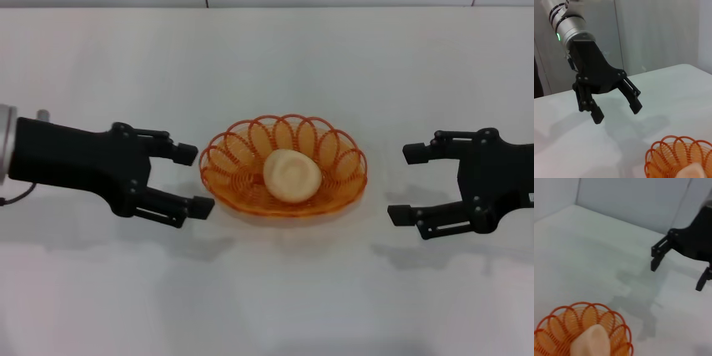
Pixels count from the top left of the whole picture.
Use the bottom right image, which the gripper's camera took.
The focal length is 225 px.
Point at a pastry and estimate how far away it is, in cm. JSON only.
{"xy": [591, 340], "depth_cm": 29.1}
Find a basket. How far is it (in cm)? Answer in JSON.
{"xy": [559, 328], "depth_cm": 33.3}
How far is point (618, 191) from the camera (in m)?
0.835
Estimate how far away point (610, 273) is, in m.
0.544
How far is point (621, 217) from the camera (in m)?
0.876
